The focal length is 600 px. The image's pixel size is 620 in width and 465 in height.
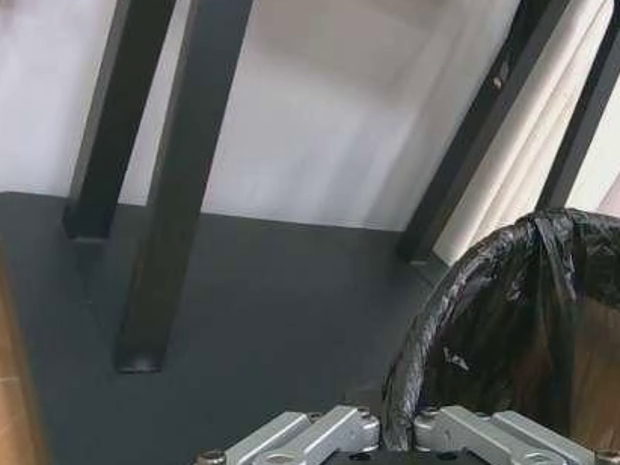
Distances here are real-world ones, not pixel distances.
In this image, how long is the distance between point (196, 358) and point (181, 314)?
0.07 metres

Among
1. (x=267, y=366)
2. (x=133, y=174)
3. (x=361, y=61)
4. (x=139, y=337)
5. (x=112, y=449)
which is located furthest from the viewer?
(x=361, y=61)

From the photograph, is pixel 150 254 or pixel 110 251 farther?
pixel 110 251

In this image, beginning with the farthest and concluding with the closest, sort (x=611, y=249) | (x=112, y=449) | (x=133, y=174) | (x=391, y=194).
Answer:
(x=391, y=194) > (x=133, y=174) > (x=112, y=449) > (x=611, y=249)

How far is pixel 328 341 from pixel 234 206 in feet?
1.02

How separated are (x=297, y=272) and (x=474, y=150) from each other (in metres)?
0.34

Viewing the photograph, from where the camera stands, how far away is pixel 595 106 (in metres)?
0.74

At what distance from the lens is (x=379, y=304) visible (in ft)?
2.72

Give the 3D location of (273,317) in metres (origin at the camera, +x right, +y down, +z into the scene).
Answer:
(-0.041, 0.100, 0.695)

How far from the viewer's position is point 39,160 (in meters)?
0.74

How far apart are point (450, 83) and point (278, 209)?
362 millimetres

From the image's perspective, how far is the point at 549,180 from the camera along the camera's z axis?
0.79m

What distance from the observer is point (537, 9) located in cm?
82.4

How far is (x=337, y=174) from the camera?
99.7 cm

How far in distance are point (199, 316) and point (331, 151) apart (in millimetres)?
414

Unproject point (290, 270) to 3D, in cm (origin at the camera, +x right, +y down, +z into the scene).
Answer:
(-2.6, 5.3, 81.3)

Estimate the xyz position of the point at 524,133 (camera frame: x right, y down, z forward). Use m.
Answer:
(0.349, -0.161, 0.955)

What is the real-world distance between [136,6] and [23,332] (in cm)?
31.0

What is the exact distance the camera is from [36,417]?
462 mm

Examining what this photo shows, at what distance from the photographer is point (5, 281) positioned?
58.3 centimetres

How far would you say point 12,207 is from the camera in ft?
2.24

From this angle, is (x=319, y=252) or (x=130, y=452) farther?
(x=319, y=252)

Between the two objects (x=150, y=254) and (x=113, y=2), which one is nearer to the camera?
(x=150, y=254)
